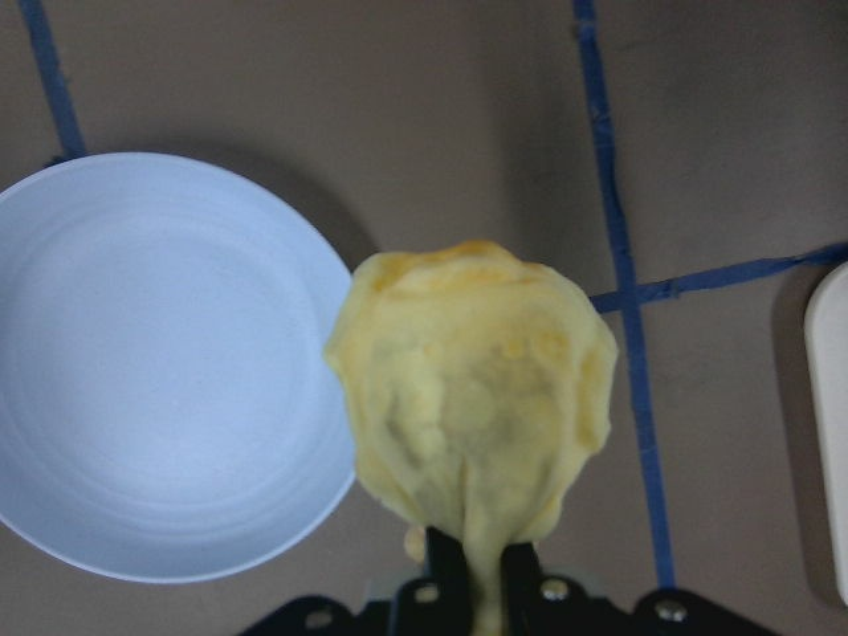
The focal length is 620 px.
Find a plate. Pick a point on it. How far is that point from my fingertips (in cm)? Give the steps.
Where the fingertips would meet: pixel (472, 539), depth ≈ 16.0 cm
Plate: pixel (178, 447), depth ≈ 29.0 cm
Ahead = object depth − fingertip depth = 29.0 − 16.0 = 13.0 cm
Right of the fingertips ≈ -12.9 cm
Down from the fingertips ≈ 0.3 cm
Straight-line distance = √(ahead² + right² + down²) = √(13.0² + (-12.9)² + 0.3²) = 18.3 cm
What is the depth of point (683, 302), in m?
0.301
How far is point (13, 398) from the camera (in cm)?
28.1
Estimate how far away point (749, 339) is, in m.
0.308
